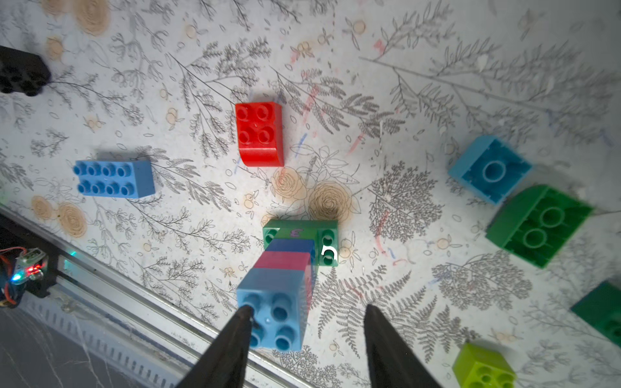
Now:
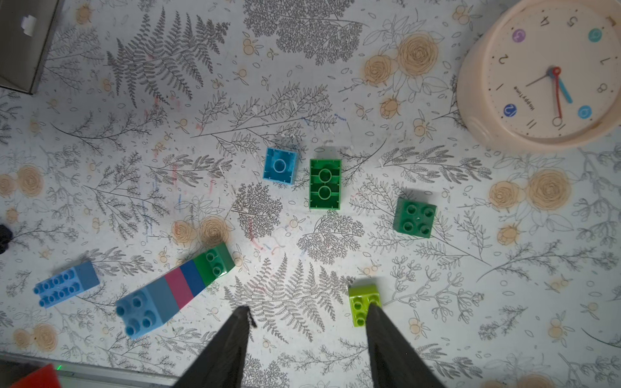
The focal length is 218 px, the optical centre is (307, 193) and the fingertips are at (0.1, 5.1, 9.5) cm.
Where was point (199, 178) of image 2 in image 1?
[343, 125]
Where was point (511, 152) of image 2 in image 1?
out of view
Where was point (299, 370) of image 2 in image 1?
[357, 385]
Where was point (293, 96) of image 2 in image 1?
[556, 69]
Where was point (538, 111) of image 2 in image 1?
out of view
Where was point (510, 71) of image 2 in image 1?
out of view
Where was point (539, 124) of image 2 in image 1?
out of view
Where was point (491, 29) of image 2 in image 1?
out of view
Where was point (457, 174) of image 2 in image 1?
out of view
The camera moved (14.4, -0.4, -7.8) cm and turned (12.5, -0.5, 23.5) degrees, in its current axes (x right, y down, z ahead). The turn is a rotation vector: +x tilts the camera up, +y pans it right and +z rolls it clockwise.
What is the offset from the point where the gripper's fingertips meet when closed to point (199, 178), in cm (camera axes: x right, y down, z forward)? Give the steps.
Match in image 1: (343, 125)
Lens distortion: small
Corrected for the turn = (343, 125) rotated by (-12.5, 0.5, -23.5) degrees = (324, 165)
Disparity in x = 324 − 199 = 125 px
Pixels from centre = 324 − 307 = 17 px
Depth = (focal length × move right − pixels from centre × move ahead) / disparity = (218 × 14.4 − 17 × (-7.8)) / 125 = (3139.2 − (-132.6)) / 125 = 3271.8 / 125 = 26.2 cm
Right of the camera = (x − centre x) × depth / focal length = (199 − 307) × 26.2 / 218 = -13.0 cm
Down from the camera = (y − centre y) × depth / focal length = (178 − 193) × 26.2 / 218 = -1.8 cm
Offset = (right, down, depth) − fingertips = (-13.0, -1.8, 26.2) − (0.1, 5.1, 9.5) = (-13.1, -6.9, 16.7) cm
Between the fingers? no
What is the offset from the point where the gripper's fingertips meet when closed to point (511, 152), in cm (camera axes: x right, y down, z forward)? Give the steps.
Match in image 1: out of view, so can't triangulate
Estimated depth ≈ 20.5 cm
Right of the camera ≈ 19.2 cm
Down from the camera ≈ -3.7 cm
Offset = (right, down, depth) − fingertips = (19.2, -3.7, 20.5) − (0.1, 5.1, 9.5) = (19.1, -8.8, 11.0) cm
Between the fingers? no
